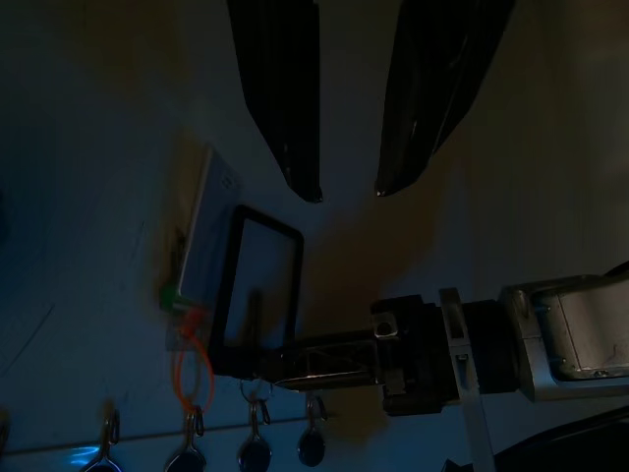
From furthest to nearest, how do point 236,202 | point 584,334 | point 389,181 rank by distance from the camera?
1. point 236,202
2. point 584,334
3. point 389,181

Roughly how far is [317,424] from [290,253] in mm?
122

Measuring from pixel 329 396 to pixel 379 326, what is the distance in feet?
0.321

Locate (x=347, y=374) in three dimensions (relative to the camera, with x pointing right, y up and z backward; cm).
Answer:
(1.9, -7.5, -22.1)

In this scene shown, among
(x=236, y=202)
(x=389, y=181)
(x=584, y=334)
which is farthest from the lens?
(x=236, y=202)

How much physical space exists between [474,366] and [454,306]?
0.114 feet

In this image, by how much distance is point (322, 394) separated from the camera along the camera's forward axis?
0.912 ft

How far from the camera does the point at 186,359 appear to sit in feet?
0.750

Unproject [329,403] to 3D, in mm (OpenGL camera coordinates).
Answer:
(11, -116, -280)

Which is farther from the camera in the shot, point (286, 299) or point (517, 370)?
point (286, 299)

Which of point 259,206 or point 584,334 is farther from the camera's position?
point 259,206

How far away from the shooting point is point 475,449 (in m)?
0.170

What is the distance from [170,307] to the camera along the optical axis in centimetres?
22.9

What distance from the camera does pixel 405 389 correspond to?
206 mm

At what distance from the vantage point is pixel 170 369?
22.3 cm

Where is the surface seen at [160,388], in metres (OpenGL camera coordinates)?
(-0.087, -0.082, -0.218)

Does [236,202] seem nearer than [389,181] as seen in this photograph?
No

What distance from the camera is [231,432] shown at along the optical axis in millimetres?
235

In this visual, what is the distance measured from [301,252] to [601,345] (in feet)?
0.617

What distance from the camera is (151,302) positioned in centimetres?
22.4

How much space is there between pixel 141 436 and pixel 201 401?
36 millimetres

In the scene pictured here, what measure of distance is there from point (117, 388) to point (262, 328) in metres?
0.092

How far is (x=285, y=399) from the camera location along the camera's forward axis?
260mm
